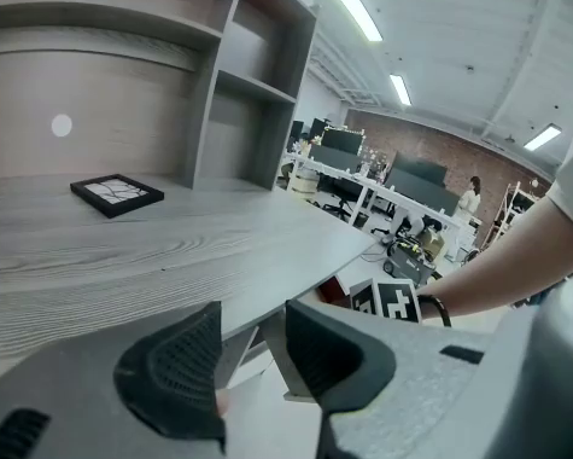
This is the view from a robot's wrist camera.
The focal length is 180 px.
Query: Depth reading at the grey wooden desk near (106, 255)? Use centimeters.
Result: 13.7 cm
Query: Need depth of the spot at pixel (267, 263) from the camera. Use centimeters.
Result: 23.0 cm
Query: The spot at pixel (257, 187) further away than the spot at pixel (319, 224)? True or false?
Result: true
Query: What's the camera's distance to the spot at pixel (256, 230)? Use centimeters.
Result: 30.1 cm
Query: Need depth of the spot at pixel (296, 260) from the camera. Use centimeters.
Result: 25.8 cm
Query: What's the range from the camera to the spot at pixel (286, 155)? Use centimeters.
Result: 304.5 cm
